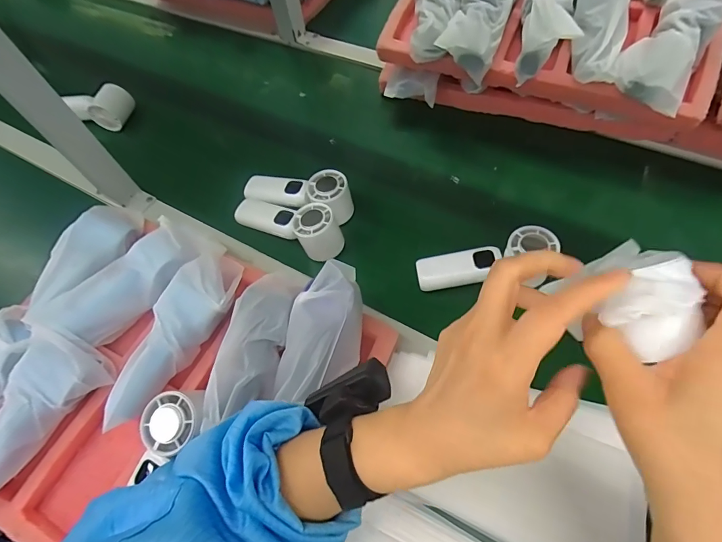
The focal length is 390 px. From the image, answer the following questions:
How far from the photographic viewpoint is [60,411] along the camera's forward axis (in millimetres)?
395

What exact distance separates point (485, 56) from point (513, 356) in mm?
444

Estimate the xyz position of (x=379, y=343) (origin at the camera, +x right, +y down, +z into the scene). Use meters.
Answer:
(0.020, 0.076, 0.415)

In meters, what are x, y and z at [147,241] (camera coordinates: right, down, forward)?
(-0.256, -0.036, 0.472)

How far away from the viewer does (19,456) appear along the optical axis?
1.233 ft

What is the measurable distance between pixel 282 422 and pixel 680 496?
0.253 m

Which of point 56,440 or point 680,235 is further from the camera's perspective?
point 680,235

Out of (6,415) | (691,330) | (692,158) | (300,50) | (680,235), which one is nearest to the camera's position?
(691,330)

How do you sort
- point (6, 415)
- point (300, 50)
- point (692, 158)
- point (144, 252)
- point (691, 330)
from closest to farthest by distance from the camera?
point (691, 330)
point (6, 415)
point (144, 252)
point (692, 158)
point (300, 50)

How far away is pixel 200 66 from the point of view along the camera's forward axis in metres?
0.851

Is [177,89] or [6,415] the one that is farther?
[177,89]

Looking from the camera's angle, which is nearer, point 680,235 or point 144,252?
point 144,252

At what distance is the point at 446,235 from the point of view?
63.5 centimetres

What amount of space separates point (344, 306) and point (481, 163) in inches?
14.98

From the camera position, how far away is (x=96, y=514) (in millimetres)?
275

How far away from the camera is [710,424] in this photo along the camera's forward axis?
0.648 feet

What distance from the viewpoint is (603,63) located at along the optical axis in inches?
18.39

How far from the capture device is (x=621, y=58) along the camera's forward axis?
1.555ft

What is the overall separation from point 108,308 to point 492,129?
0.578 metres

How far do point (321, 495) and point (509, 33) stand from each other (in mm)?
606

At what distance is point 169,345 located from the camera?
1.300ft

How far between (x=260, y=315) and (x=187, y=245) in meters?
0.144

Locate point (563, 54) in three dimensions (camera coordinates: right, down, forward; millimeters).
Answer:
(265, -284, 516)
